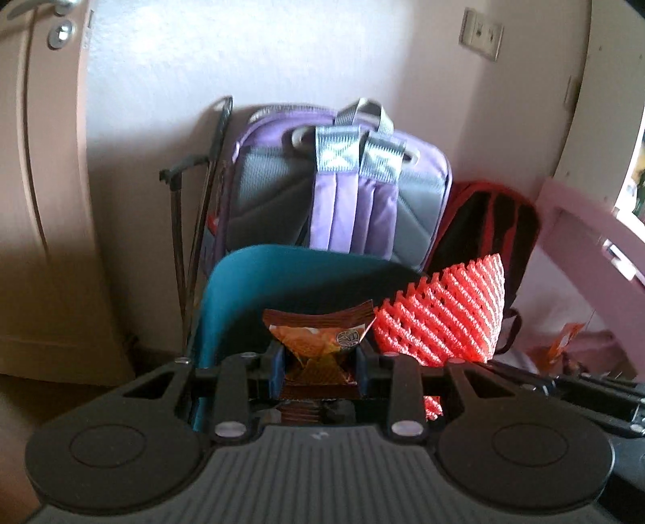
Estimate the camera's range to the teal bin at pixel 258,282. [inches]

12.0 inches

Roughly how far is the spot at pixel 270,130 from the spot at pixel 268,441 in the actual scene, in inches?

12.1 inches

